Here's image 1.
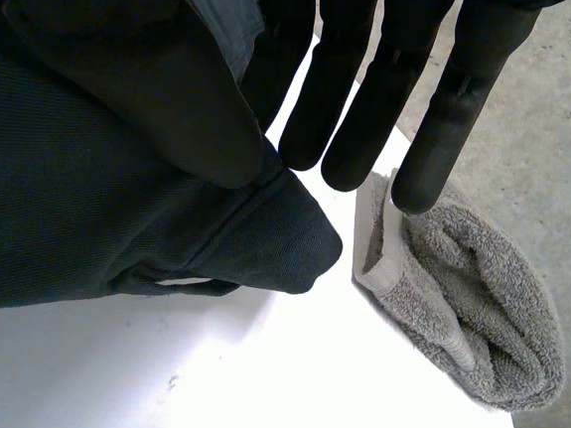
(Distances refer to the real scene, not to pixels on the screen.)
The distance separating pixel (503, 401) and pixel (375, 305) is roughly 0.12 m.
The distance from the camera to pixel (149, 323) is 0.15 m.
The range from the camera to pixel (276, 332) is 0.20 m.
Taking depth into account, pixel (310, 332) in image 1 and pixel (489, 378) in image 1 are 0.16 m apart.
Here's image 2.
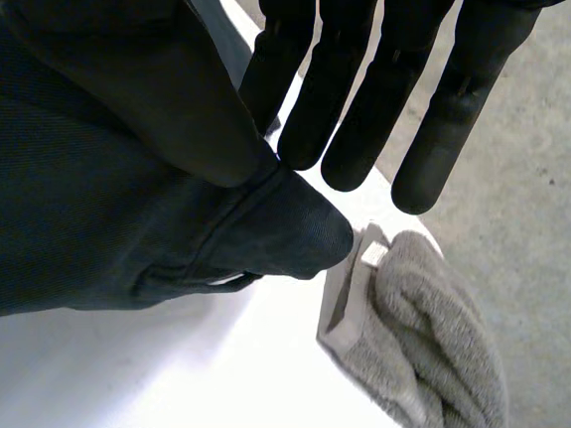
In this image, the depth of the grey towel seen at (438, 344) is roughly 0.33 m.
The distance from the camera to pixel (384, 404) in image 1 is 0.22 m.
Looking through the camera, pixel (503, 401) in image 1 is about 0.28 m away.
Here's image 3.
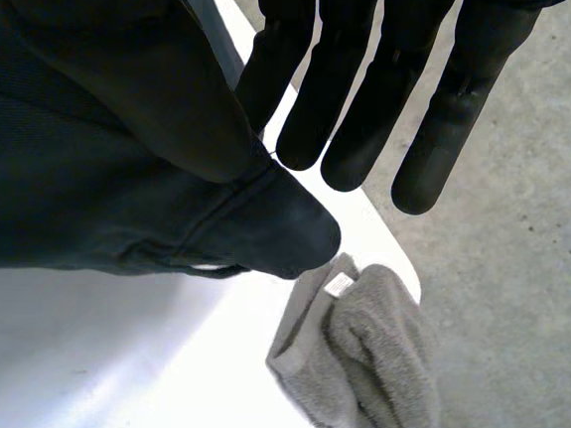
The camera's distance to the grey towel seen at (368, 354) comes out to 0.35 m.
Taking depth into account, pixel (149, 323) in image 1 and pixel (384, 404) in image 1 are 0.14 m apart.
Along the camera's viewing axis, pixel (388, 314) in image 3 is 0.38 m out.
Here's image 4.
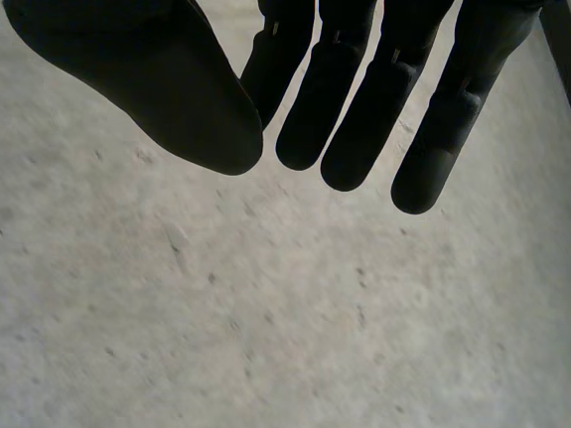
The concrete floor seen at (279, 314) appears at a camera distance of 0.60 m.
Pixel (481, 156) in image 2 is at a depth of 0.64 m.
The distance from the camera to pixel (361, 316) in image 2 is 0.31 m.
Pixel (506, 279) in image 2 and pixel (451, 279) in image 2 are 0.39 m apart.
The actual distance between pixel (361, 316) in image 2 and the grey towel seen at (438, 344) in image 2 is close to 0.07 m.
